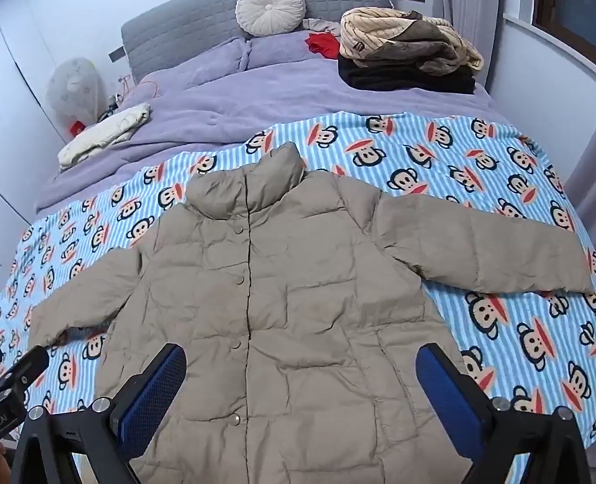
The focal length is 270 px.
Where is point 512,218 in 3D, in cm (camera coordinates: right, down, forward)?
(30.2, -4.3, 29.8)

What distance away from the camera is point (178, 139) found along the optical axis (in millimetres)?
657

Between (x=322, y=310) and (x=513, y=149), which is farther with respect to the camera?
(x=513, y=149)

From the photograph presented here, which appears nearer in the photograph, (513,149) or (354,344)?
(354,344)

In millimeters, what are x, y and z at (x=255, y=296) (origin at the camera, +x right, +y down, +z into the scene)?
(-53, 68, 332)

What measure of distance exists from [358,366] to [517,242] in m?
0.269

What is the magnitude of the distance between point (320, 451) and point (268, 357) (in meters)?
0.123

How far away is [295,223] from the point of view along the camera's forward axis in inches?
15.04

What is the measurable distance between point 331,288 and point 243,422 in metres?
0.191

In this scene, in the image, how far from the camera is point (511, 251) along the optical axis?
0.913 ft

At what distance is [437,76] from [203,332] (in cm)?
79.9

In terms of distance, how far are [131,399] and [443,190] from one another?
44.9 centimetres

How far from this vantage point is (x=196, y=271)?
1.170 feet

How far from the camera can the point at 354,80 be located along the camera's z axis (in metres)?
0.593

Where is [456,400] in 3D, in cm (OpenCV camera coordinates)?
(5.2, 5.0, 6.7)

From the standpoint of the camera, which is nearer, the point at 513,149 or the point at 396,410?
the point at 396,410

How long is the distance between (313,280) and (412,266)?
4.94 inches

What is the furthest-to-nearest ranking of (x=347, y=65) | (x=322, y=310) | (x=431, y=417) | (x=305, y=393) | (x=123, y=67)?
(x=123, y=67) → (x=347, y=65) → (x=322, y=310) → (x=305, y=393) → (x=431, y=417)

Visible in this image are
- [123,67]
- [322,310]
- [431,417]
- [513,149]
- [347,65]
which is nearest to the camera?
[431,417]

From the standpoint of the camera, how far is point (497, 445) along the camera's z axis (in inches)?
1.62

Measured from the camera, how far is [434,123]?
1.526ft

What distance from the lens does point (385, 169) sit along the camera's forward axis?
430 mm

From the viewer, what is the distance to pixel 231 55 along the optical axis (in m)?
0.967
